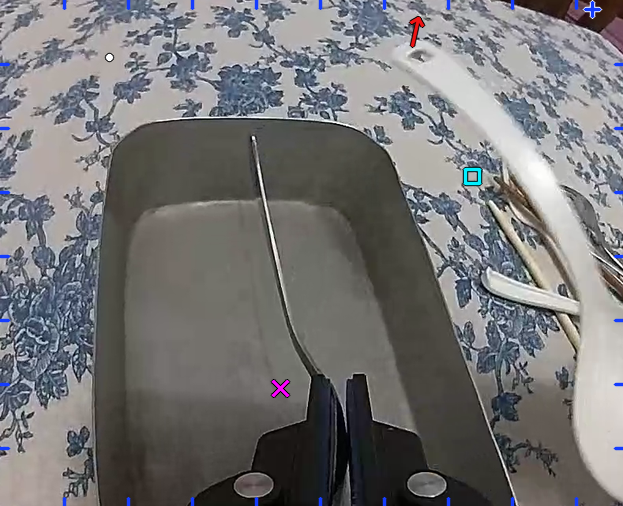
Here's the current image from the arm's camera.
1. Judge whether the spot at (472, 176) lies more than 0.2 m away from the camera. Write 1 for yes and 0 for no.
1
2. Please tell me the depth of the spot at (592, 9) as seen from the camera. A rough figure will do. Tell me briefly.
About 0.69 m from the camera.
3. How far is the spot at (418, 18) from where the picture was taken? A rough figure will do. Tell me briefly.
It's 0.46 m away.
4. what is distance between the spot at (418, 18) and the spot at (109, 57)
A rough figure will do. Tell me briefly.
That's roughly 0.31 m.
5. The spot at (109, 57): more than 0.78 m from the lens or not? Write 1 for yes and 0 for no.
0
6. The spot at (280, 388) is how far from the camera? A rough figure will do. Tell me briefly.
Looks like 0.19 m.
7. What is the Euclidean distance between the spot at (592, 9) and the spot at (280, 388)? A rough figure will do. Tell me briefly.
Straight line: 0.88 m.
